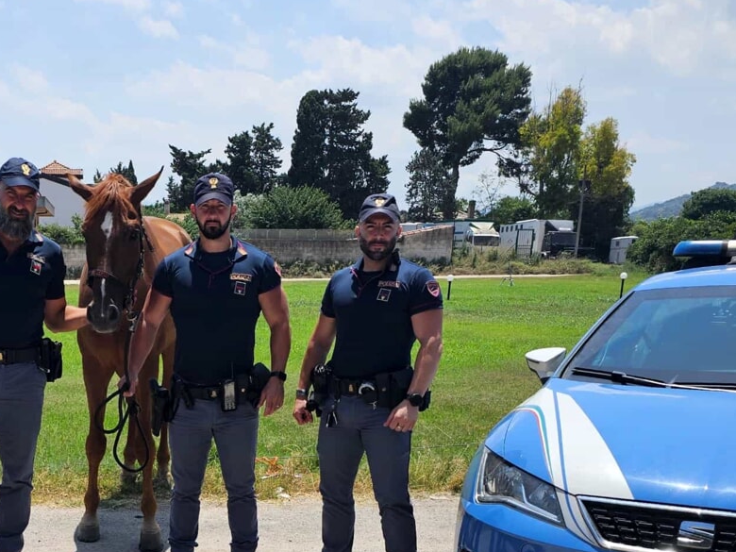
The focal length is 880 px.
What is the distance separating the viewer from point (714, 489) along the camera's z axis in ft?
10.00

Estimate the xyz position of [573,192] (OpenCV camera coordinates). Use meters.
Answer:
(15.72, -6.43, 67.55)

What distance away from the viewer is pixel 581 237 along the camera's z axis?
227ft

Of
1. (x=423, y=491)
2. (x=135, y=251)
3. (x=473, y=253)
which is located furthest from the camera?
(x=473, y=253)

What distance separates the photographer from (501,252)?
52.2 m

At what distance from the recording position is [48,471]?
6.69 m

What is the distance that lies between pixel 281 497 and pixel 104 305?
228 cm

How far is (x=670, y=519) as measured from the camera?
9.99 feet

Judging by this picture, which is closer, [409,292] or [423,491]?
[409,292]

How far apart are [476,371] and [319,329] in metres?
9.14

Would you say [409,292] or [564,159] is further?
[564,159]

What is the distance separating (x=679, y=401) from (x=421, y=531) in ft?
7.96

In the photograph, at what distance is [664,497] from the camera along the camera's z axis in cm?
306

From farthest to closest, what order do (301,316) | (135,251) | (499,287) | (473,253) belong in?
1. (473,253)
2. (499,287)
3. (301,316)
4. (135,251)

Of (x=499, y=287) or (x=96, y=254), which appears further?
(x=499, y=287)

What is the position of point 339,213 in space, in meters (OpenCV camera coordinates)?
(-1.88, -4.06, 57.17)

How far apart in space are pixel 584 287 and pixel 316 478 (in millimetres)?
33705

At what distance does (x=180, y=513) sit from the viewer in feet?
14.9

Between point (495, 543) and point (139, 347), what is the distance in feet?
7.86

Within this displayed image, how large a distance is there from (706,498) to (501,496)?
2.60 feet

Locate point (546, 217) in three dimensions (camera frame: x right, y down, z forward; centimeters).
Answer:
(1424, -466, 7019)

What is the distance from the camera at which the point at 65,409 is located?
10.0 metres

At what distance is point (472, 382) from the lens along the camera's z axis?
488 inches
